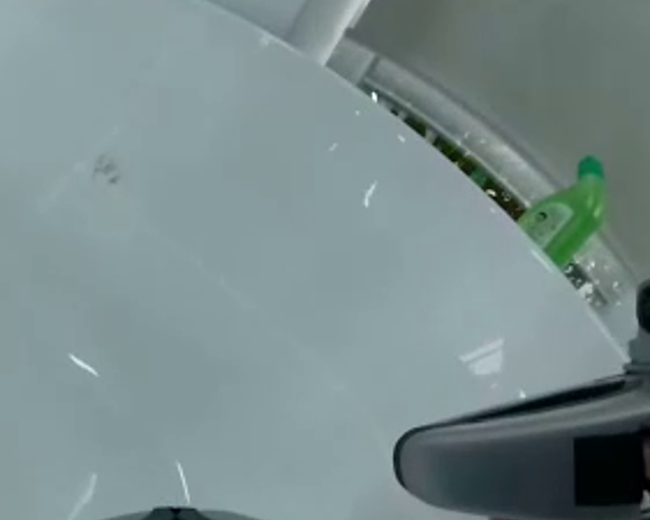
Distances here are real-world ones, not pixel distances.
Q1. Tell me the distance between pixel (x=128, y=419) and pixel (x=327, y=407). Roughly is fine.
A1. 21 centimetres

Q2. Please compute the straight-line distance between pixel (x=1, y=433) and pixel (x=52, y=202). Roughly is fine.
A2. 28 centimetres

Q3. How far off is pixel (x=327, y=407) from whoever took this picture? Roughly is fine.
A3. 31 centimetres

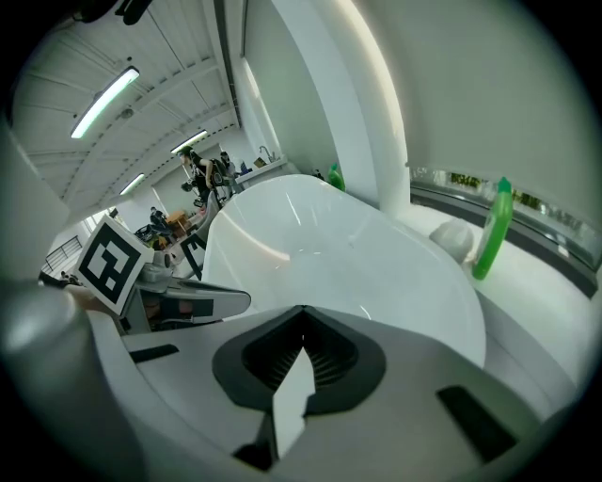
Q4. Tell me the distance between pixel (x=387, y=261) and pixel (x=186, y=314). Roughly is fine.
A4. 48 centimetres

Q5. Please compute the straight-line distance between pixel (x=262, y=150) and pixel (x=332, y=346). Roughly is fine.
A5. 182 centimetres

Q6. How far off is pixel (x=193, y=180) from whoever took this picture? Roughly is fine.
A6. 158 centimetres

